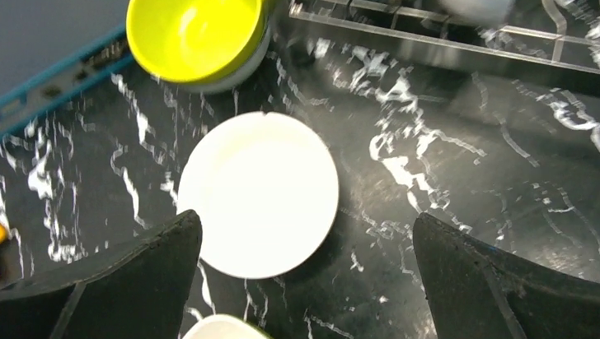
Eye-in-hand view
### Distance between the surface at x=96, y=78 and the surface at x=29, y=102 please
Approximately 6.8cm.

### Which one is more distant from the lens: the surface at x=415, y=194 or the surface at x=134, y=215?
The surface at x=134, y=215.

### How far would I have to move to get from the surface at x=305, y=158 to the surface at x=11, y=82 in a straight line?
Approximately 30.7cm.

